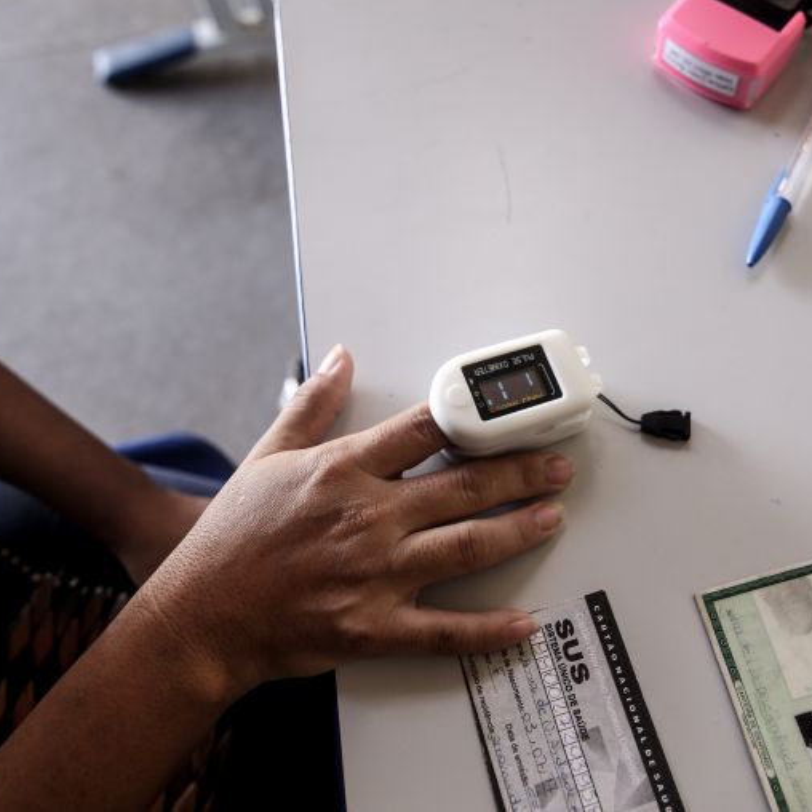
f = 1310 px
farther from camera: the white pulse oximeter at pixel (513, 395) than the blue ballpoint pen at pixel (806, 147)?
no

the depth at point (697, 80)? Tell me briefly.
629 mm or so.

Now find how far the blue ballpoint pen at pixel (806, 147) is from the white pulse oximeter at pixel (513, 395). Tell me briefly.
Around 202 mm, point to point.

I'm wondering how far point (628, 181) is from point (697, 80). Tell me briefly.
64 mm

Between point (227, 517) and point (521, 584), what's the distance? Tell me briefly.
roughly 127 mm

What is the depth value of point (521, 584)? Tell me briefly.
Close to 533 mm.

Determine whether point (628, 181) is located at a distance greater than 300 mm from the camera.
yes

